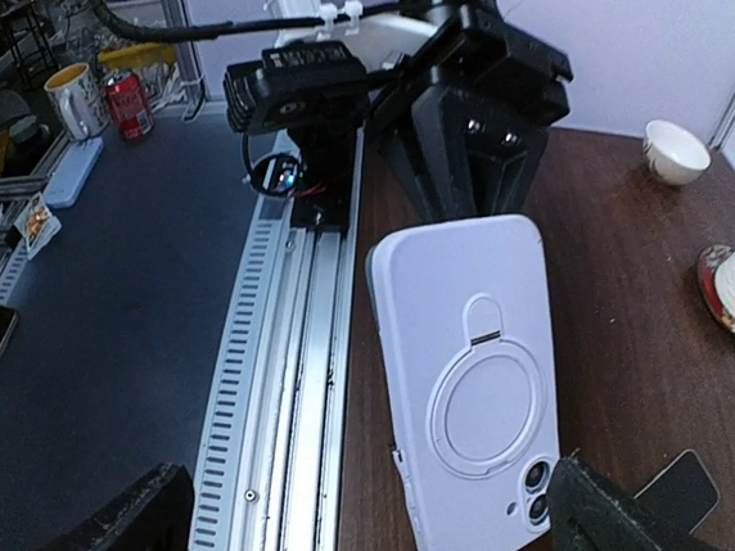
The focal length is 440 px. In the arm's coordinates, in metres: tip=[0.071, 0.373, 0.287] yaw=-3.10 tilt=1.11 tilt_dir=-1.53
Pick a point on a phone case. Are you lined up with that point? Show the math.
Phone case: at (458, 287)
Where the gripper would land if lowered straight down: (370, 546)
Error right in the image ≈ 0.032 m
Error up in the image ≈ 0.073 m
Image right, in the arm's axes = (cos(yaw), sin(yaw)) = (cos(-3.10), sin(-3.10)) = (-0.999, -0.042)
Image up, in the arm's axes = (-sin(yaw), cos(yaw)) = (0.042, -0.999)
Move = error right × image right + error up × image up = 0.032 × (-0.999, -0.042) + 0.073 × (0.042, -0.999) = (-0.029, -0.074) m
Target = tip + move = (0.071, 0.373) + (-0.029, -0.074) = (0.042, 0.299) m
Length of the move = √((-0.029)² + (-0.074)²) = 0.079 m
Lined up (within 0.02 m)? 0.079 ≥ 0.02, so no
